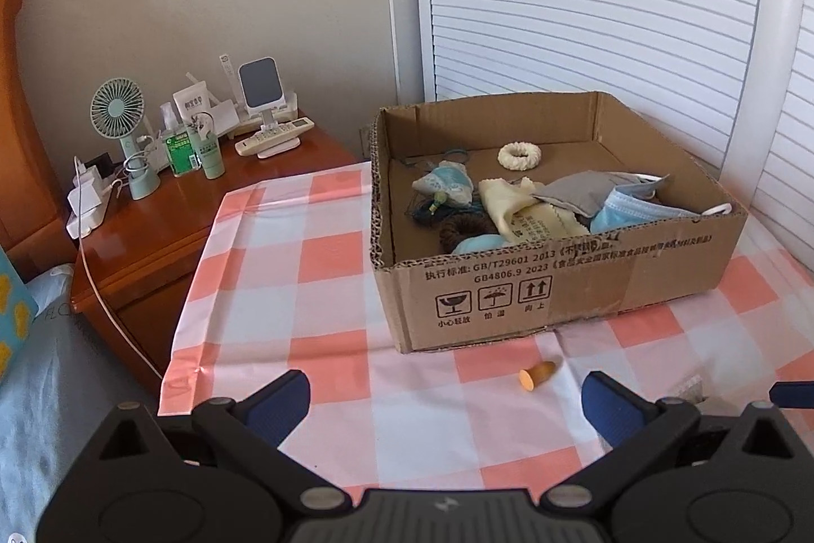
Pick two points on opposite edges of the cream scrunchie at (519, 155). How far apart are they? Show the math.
Physical size ≈ 4.4 cm
Edge pixels: (497, 156), (541, 156)
Size in the image = 541 - 497 = 44 px
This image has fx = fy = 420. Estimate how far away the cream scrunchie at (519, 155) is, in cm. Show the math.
Distance = focal length * physical size / size in the image = 420 * 4.4 / 44 = 42.0 cm
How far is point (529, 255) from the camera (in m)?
0.224
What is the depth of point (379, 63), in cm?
91.6
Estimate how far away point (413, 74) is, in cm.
96.4
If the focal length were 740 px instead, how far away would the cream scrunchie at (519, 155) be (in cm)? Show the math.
Distance = focal length * physical size / size in the image = 740 * 4.4 / 44 = 74.0 cm
